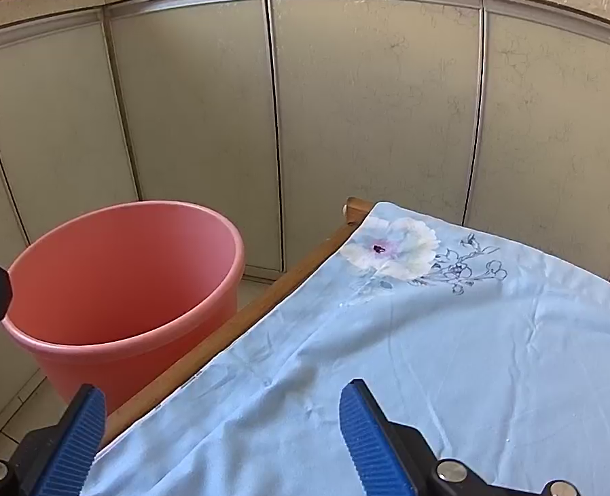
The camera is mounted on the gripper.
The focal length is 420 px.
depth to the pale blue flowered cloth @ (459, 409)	9.0 in
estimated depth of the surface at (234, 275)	12.3 in
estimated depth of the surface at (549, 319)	11.4 in
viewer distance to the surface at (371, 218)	15.5 in
